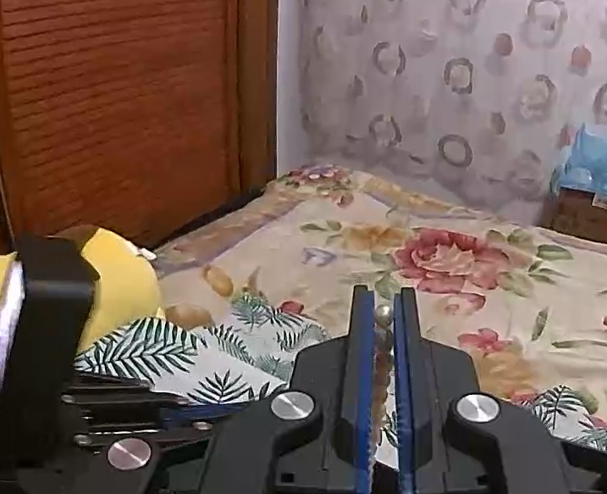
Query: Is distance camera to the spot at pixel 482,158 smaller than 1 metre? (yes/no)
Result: No
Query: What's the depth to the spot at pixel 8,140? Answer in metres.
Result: 0.872 metres
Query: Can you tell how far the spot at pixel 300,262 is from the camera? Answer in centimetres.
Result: 121.8 centimetres
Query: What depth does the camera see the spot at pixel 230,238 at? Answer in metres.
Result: 1.235 metres
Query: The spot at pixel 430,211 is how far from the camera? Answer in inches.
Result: 57.0 inches
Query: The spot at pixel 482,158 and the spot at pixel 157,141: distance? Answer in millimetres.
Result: 1394 millimetres
